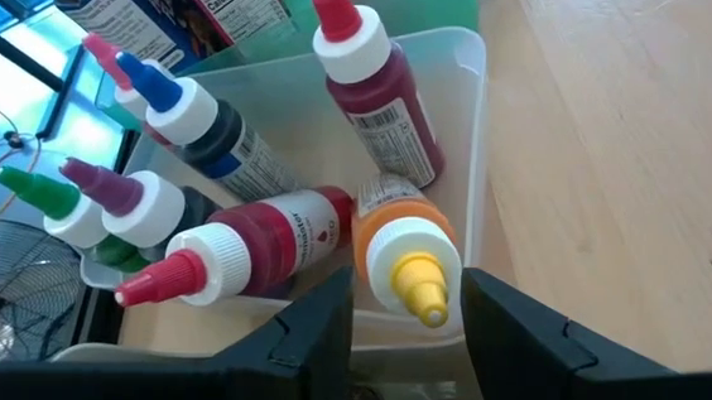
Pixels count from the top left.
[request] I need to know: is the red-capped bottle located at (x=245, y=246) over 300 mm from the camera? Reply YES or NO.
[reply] NO.
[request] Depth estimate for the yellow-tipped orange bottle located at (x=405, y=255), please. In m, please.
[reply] ~0.11 m.
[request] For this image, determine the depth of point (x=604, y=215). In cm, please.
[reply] ~18 cm.
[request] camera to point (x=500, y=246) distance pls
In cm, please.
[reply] ~19 cm.
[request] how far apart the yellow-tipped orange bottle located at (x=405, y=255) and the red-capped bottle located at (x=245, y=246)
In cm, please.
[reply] ~6 cm.
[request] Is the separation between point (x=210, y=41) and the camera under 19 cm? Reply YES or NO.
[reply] NO.
